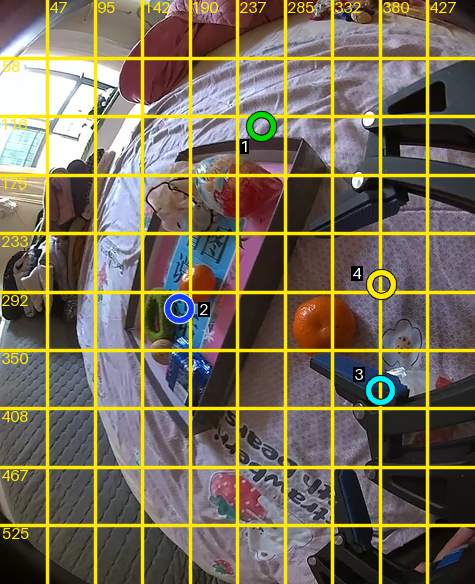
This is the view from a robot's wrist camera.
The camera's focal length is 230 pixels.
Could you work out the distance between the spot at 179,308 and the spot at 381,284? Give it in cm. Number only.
22.5
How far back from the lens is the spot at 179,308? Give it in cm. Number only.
26.7
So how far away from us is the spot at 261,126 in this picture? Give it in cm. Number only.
20.5
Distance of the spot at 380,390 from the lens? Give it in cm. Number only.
6.6
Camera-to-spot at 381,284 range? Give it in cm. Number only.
12.9
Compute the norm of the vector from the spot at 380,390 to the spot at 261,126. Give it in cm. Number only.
26.9
